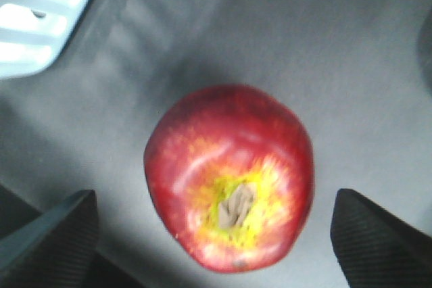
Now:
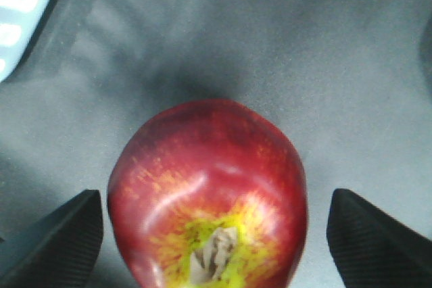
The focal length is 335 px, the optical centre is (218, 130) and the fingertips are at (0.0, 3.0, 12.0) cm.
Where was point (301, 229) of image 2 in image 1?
[309, 186]
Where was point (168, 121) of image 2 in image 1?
[198, 99]
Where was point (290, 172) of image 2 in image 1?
[300, 142]
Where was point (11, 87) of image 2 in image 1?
[53, 73]
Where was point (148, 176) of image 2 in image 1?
[184, 140]
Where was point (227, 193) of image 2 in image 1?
[249, 155]
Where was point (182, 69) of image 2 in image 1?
[204, 59]
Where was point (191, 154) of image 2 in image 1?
[219, 124]
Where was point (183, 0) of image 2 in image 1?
out of view
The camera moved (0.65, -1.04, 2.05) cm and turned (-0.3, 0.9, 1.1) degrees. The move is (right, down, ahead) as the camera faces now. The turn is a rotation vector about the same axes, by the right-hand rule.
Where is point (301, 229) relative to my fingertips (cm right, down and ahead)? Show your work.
In image 1: (309, 186)
Lens distortion: small
Without the rotation = (309, 186) rotated by (0.3, -0.9, -1.1) degrees = (304, 182)
Shift in y = 182 - 229 = -47 px
Pixels from centre = 182 - 130 = 52 px
Depth = (focal length * move down - pixels from centre * move ahead) / shift = (335 * (-1.04) - 52 * 2.05) / (-47) = (-348.4 - 106.6) / (-47) = -455 / (-47) = 9.7 cm
Right of the camera = (x - centre x) * depth / focal length = (301 - 218) * 9.7 / 335 = 2.4 cm
Down from the camera = (y - centre y) * depth / focal length = (229 - 130) * 9.7 / 335 = 2.9 cm
Offset = (right, down, depth) - fingertips = (2.4, 2.9, 9.7) - (0.0, 3.0, 12.0) = (2.4, -0.1, -2.3) cm
Between the fingers? maybe
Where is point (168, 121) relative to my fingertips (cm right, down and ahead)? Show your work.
In image 1: (198, 99)
Lens distortion: small
Without the rotation = (198, 99) rotated by (0.3, -0.9, -1.1) degrees = (192, 98)
Shift in x = 192 - 168 = 24 px
Pixels from centre = 192 - 218 = -26 px
Depth = (focal length * move right - pixels from centre * move ahead) / shift = (335 * 0.65 - (-26) * 2.05) / 24 = (217.75 - (-53.3)) / 24 = 271.05 / 24 = 11.3 cm
Right of the camera = (x - centre x) * depth / focal length = (168 - 218) * 11.3 / 335 = -1.7 cm
Down from the camera = (y - centre y) * depth / focal length = (121 - 130) * 11.3 / 335 = -0.3 cm
Offset = (right, down, depth) - fingertips = (-1.7, -0.3, 11.3) - (0.0, 3.0, 12.0) = (-1.7, -3.3, -0.7) cm
Between the fingers? no
